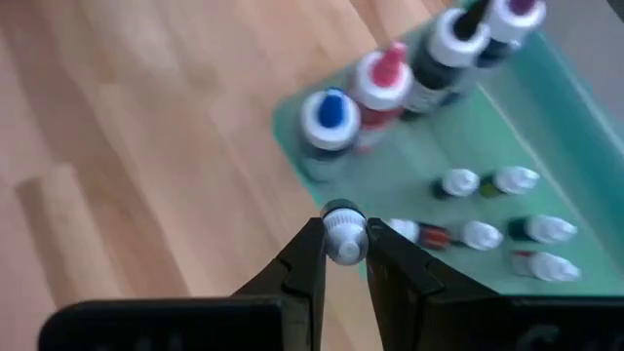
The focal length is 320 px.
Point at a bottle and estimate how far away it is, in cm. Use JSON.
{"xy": [455, 39], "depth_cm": 16.7}
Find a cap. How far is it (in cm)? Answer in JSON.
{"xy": [482, 237], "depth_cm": 20.4}
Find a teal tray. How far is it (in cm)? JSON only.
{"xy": [529, 122], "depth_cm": 25.9}
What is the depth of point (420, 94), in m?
0.21
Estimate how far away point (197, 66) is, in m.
0.27
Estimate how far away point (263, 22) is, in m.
0.28
